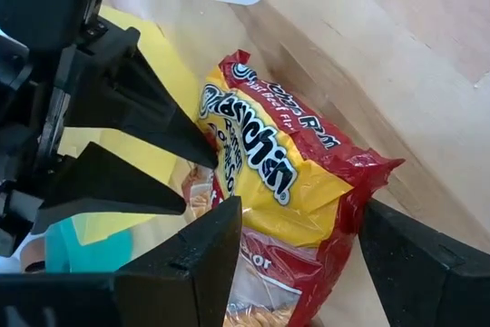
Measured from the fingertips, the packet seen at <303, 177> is 1.4 centimetres away.
